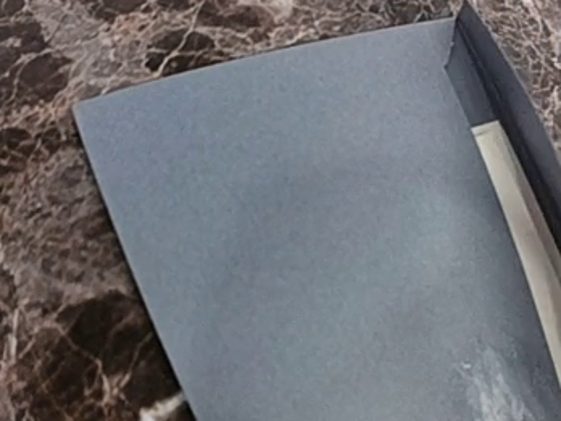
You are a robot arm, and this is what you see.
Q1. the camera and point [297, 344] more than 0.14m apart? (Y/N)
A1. N

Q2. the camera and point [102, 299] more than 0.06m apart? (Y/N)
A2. Y

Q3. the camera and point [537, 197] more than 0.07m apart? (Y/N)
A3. Y

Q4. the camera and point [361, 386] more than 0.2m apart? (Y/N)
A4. N

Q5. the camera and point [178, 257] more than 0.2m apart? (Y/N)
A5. N

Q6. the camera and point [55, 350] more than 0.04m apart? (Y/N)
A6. Y

